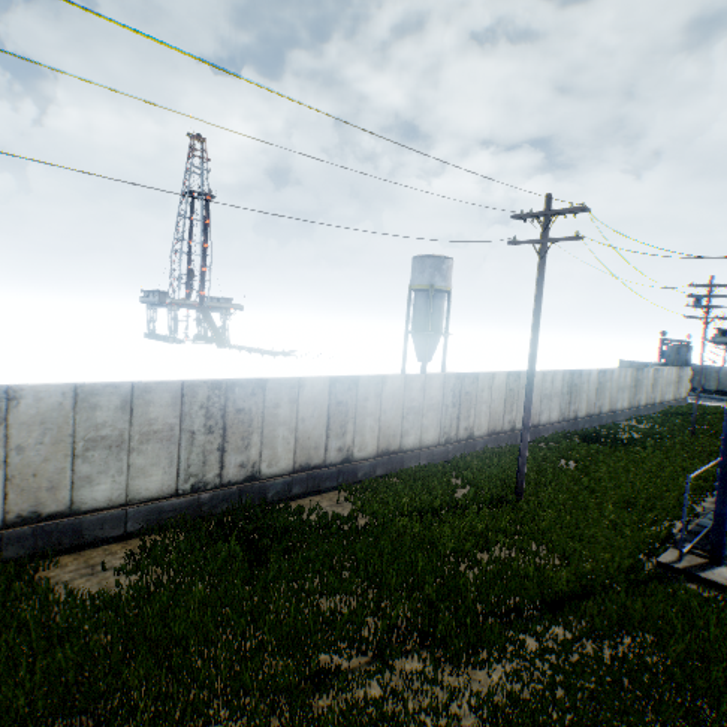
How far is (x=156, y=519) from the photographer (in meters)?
11.6

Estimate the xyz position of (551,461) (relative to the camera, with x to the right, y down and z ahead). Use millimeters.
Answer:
(8053, 4269, 21574)

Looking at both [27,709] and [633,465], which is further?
[633,465]

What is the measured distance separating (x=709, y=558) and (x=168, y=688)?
13.0m

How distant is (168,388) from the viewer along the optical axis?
37.7 ft

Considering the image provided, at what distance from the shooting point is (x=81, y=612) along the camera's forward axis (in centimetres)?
790

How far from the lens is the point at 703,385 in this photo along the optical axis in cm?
5966

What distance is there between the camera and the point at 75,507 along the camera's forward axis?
10329 mm

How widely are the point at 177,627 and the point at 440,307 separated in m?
43.0

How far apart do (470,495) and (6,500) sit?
489 inches

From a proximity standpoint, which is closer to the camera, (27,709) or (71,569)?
(27,709)

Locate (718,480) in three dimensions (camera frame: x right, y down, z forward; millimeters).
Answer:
(8824, 2942, 12740)

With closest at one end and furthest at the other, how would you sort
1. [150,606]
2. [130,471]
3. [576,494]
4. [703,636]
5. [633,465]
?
[150,606] → [703,636] → [130,471] → [576,494] → [633,465]

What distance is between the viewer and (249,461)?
13423 millimetres

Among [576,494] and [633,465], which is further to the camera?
[633,465]

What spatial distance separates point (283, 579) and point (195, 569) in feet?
6.03

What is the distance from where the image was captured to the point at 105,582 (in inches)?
373

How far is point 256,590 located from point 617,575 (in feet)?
26.7

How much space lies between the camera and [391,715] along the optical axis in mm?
6935

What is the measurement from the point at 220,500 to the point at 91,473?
11.5 ft

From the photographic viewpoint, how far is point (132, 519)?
11223mm

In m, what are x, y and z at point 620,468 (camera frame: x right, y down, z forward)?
(10.45, 4.35, 20.63)

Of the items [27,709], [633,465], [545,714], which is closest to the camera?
[27,709]
